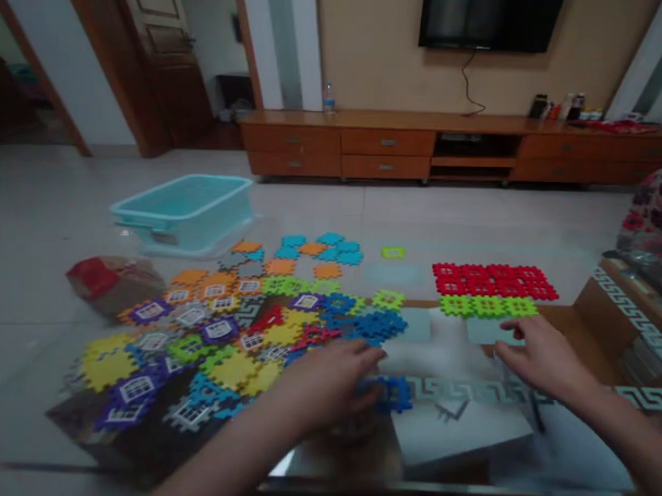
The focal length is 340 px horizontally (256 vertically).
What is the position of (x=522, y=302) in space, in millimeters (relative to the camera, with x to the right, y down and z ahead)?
(342, 128, 570)

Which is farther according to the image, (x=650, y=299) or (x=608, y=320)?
(x=608, y=320)

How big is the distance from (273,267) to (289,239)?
11.9 cm

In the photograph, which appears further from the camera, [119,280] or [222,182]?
[119,280]

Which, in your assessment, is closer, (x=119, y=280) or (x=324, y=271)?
(x=324, y=271)

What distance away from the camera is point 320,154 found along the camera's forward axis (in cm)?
186.6

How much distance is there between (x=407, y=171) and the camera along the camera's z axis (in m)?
1.851

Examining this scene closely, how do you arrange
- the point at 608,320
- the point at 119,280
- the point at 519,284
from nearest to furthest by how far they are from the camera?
the point at 519,284
the point at 608,320
the point at 119,280

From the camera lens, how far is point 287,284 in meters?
0.657

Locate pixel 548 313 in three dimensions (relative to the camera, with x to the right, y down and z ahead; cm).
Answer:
(65.2, 26.1, 95.0)

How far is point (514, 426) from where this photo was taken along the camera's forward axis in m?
0.577

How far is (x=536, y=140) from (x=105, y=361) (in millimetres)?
2039

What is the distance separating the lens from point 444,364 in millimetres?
698

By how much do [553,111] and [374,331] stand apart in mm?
2298

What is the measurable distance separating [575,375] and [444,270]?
1.103 feet

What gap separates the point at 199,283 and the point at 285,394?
0.433 metres

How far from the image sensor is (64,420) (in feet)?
2.331

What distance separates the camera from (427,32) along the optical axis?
3439 millimetres

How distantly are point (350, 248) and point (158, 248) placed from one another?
391 millimetres

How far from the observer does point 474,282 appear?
2.042 ft

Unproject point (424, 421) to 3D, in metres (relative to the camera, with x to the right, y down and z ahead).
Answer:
(0.169, 0.391, 0.617)

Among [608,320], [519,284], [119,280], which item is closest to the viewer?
[519,284]

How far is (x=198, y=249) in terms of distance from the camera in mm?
774
